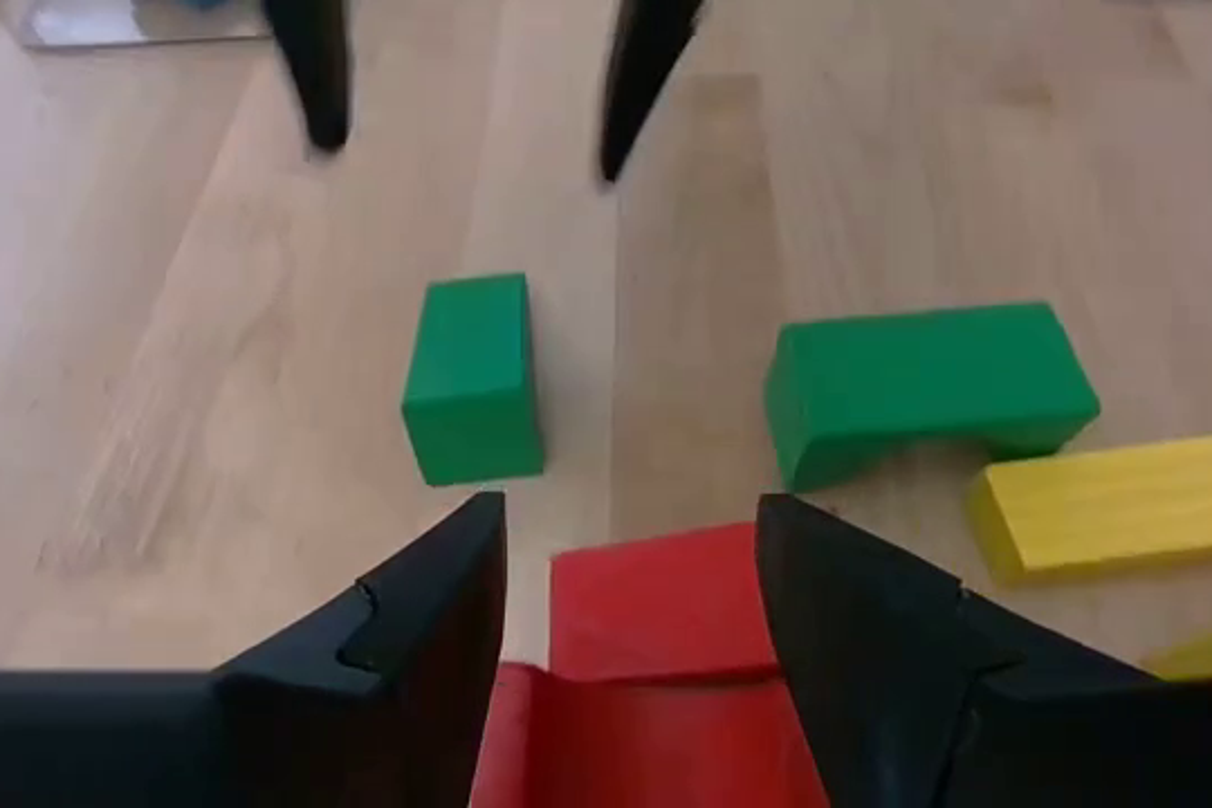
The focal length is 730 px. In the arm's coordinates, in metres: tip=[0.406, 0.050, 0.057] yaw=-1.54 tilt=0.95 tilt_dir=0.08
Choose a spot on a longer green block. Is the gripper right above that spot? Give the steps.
Longer green block: pixel (930, 391)
Going straight down, the gripper lands at: (635, 635)
Error right in the picture ≈ 0.064 m
Error up in the picture ≈ 0.043 m
Picture right, in the arm's axes = (cos(yaw), sin(yaw)) = (cos(-1.54), sin(-1.54)) = (0.031, -1.000)
Picture up, in the arm's axes = (-sin(yaw), cos(yaw)) = (1.000, 0.031)
Move = error right × picture right + error up × picture up = 0.064 × (0.031, -1.000) + 0.043 × (1.000, 0.031) = (0.045, -0.063) m
New position = tip + move = (0.406, 0.050) + (0.045, -0.063) = (0.451, -0.013) m
Distance to move = √(0.045² + (-0.063)²) = 0.077 m
Lined up (within 0.02 m)? 0.077 ≥ 0.02, so no
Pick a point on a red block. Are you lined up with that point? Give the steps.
Red block: pixel (663, 607)
Going straight down, the gripper lands at: (635, 635)
Error right in the picture ≈ 0.006 m
Error up in the picture ≈ 0.005 m
Picture right, in the arm's axes = (cos(yaw), sin(yaw)) = (cos(-1.54), sin(-1.54)) = (0.031, -1.000)
Picture up, in the arm's axes = (-sin(yaw), cos(yaw)) = (1.000, 0.031)
Move = error right × picture right + error up × picture up = 0.006 × (0.031, -1.000) + 0.005 × (1.000, 0.031) = (0.005, -0.006) m
New position = tip + move = (0.406, 0.050) + (0.005, -0.006) = (0.411, 0.044) m
Distance to move = √(0.005² + (-0.006)²) = 0.008 m
Lined up (within 0.02 m)? 0.008 < 0.02, so yes
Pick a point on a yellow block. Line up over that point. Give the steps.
Yellow block: pixel (1132, 499)
Going straight down, the gripper lands at: (635, 635)
Error right in the picture ≈ 0.107 m
Error up in the picture ≈ 0.024 m
Picture right, in the arm's axes = (cos(yaw), sin(yaw)) = (cos(-1.54), sin(-1.54)) = (0.031, -1.000)
Picture up, in the arm's axes = (-sin(yaw), cos(yaw)) = (1.000, 0.031)
Move = error right × picture right + error up × picture up = 0.107 × (0.031, -1.000) + 0.024 × (1.000, 0.031) = (0.027, -0.106) m
New position = tip + move = (0.406, 0.050) + (0.027, -0.106) = (0.433, -0.056) m
Distance to move = √(0.027² + (-0.106)²) = 0.109 m
Already lined up (within 0.02 m)? 0.109 ≥ 0.02, so no
